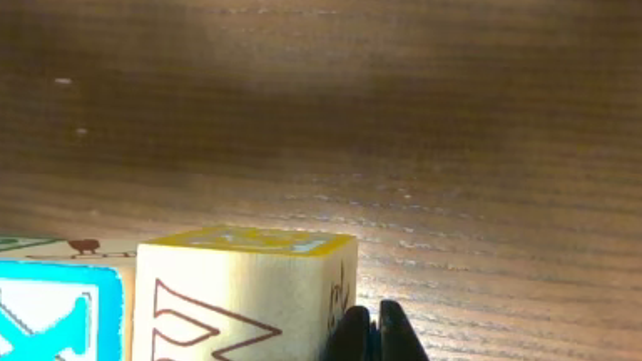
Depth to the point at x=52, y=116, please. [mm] 181 mm
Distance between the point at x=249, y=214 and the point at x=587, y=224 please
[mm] 100 mm
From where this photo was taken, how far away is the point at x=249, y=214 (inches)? 6.7 in
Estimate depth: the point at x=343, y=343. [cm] 8.0 cm
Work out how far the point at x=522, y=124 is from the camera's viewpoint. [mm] 154 mm
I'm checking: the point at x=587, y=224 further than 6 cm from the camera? yes
